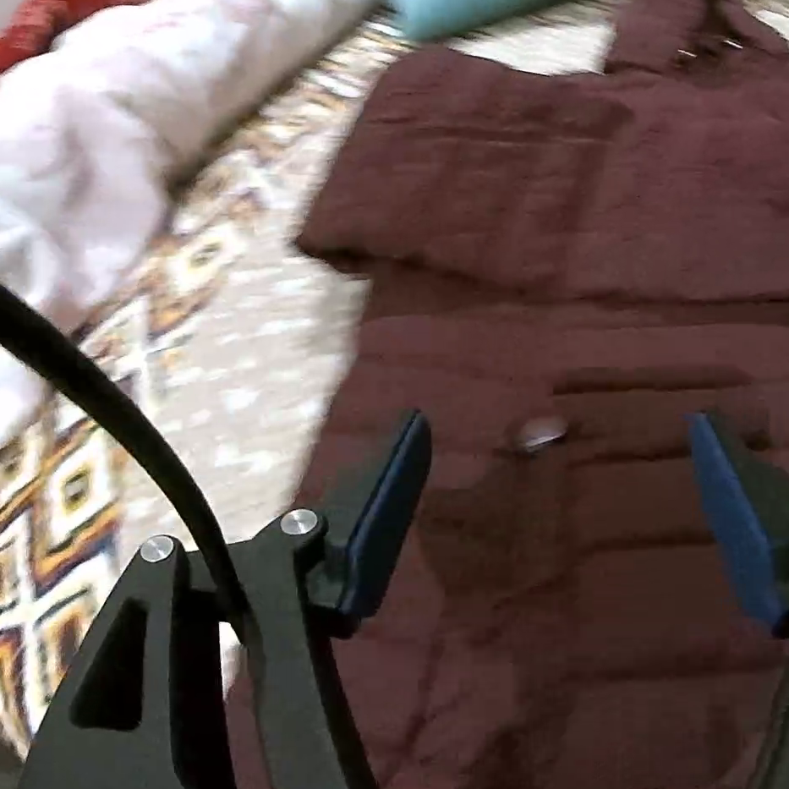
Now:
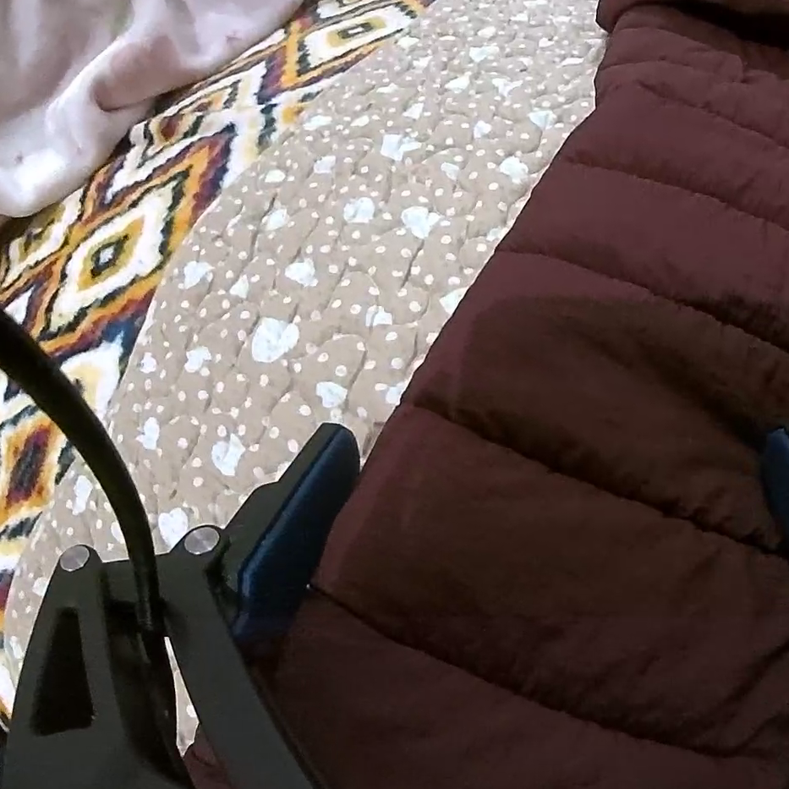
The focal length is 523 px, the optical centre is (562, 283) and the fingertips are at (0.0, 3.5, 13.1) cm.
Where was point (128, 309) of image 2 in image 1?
[105, 530]
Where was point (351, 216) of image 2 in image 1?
[224, 459]
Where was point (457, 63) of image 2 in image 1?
[277, 302]
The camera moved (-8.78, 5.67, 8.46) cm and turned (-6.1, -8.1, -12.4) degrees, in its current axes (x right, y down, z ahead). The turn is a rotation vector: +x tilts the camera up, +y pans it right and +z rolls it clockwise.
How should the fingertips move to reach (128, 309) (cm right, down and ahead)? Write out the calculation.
In image 1: (105, 530)
Lens distortion: too large to triangulate
Depth by eye ≈ 16.4 cm
Right of the camera ≈ -18.4 cm
Down from the camera ≈ 1.1 cm
From the fingertips = (right, down, depth) - fingertips = (-18.4, 1.1, 16.4) - (0.0, 3.5, 13.1) = (-18.4, -2.4, 3.3) cm
Would closing now pinch that exact spot? no
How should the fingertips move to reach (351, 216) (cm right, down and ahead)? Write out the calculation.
In image 1: (224, 459)
Lens distortion: too large to triangulate
Depth by eye ≈ 17.8 cm
Right of the camera ≈ -7.7 cm
Down from the camera ≈ -2.5 cm
From the fingertips = (right, down, depth) - fingertips = (-7.7, -2.5, 17.8) - (0.0, 3.5, 13.1) = (-7.7, -6.0, 4.7) cm
Would closing now pinch that exact spot? no
